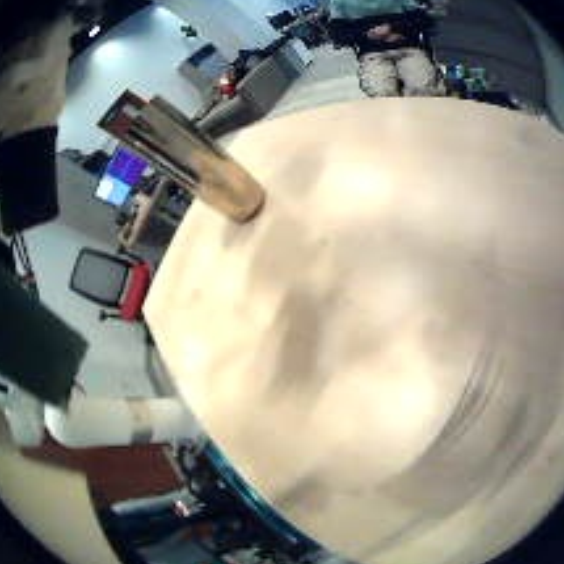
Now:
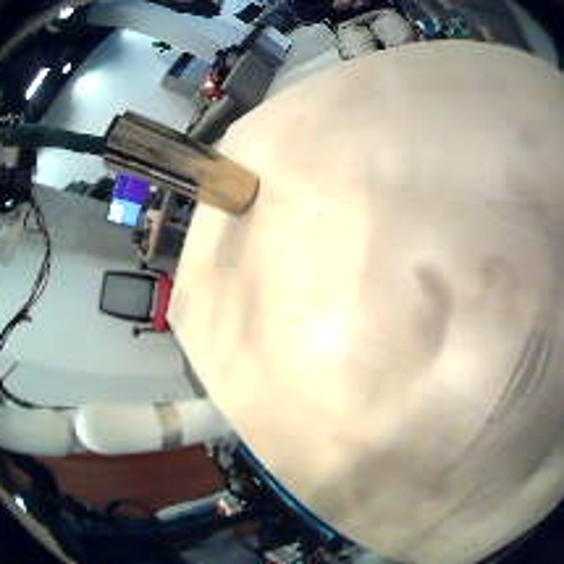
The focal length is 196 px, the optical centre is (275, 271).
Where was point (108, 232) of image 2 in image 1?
[92, 208]
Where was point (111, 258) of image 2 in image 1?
[90, 235]
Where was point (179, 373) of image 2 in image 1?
[140, 366]
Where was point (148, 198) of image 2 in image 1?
[139, 180]
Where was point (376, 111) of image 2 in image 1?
[386, 153]
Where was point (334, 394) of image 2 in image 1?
[311, 404]
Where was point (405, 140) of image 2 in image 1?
[407, 187]
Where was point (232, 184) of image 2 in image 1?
[238, 191]
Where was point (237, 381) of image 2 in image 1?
[213, 383]
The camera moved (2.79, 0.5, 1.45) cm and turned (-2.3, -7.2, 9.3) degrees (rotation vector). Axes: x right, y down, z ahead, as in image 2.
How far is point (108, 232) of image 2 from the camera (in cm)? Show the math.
Match in image 1: (92, 208)
Lens distortion: too large to triangulate
Estimated depth ≈ 191.7 cm
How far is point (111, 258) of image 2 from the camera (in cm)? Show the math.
Match in image 1: (90, 235)
Lens distortion: too large to triangulate
Estimated depth ≈ 193.2 cm
